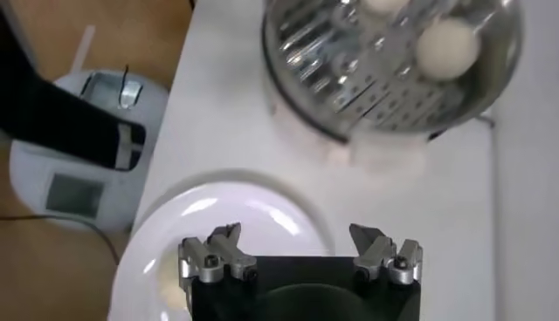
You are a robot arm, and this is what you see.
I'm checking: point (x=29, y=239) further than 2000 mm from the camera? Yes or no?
no
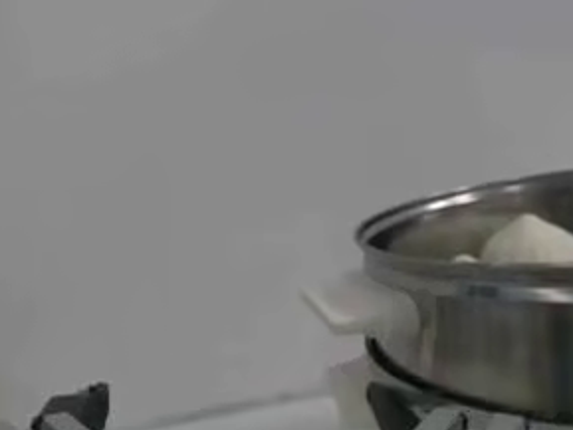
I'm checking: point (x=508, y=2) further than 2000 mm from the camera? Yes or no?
no
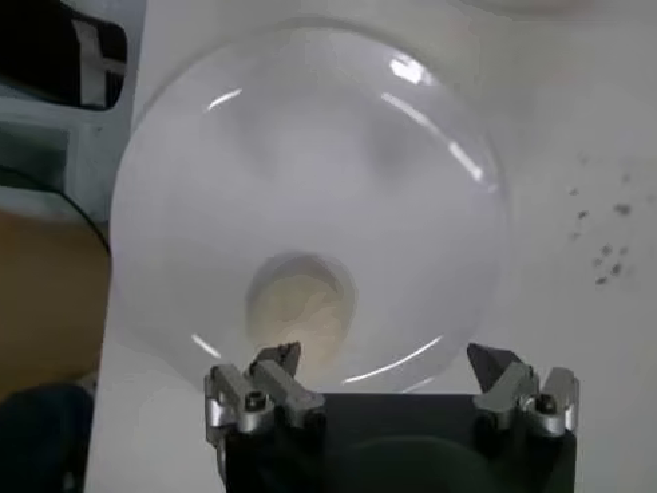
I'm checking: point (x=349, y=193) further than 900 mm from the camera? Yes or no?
no
